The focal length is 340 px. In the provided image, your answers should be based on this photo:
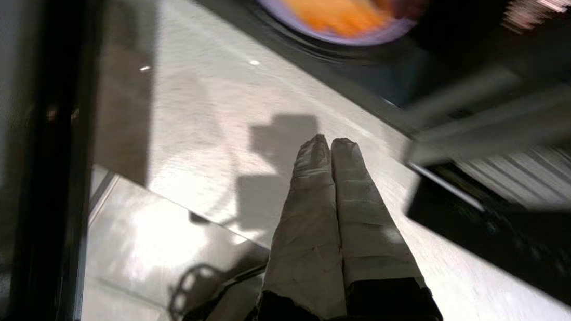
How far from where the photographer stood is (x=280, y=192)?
0.370 meters

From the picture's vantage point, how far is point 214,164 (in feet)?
1.183

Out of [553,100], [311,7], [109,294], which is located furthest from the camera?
[109,294]

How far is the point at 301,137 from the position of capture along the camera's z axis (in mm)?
385

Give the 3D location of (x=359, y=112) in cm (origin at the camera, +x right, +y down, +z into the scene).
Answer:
(8.8, -5.6, 40.2)

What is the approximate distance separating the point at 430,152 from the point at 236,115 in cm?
20.8

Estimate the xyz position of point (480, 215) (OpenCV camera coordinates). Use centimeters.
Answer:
(24.7, 6.9, 41.5)

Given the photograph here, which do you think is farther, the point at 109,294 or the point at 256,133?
the point at 109,294

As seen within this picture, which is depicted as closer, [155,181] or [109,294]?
[155,181]

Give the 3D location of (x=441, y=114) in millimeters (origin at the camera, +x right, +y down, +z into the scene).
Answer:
(146, -43, 311)

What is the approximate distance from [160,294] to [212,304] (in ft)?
0.676

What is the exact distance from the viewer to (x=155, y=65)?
0.362m

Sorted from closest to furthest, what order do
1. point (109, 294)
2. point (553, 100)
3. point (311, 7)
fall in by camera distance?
point (553, 100)
point (311, 7)
point (109, 294)

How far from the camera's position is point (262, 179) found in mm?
369

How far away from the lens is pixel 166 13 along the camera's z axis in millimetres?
371

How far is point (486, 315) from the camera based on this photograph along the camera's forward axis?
40.1 centimetres

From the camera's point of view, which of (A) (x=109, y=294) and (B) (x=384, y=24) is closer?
(B) (x=384, y=24)

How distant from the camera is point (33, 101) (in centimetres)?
33.6

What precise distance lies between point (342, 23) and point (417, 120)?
12.4 cm

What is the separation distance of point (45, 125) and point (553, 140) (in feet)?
1.415

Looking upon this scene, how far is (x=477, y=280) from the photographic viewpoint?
0.405 metres

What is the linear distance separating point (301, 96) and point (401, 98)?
111 mm

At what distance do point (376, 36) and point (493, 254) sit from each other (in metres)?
0.306
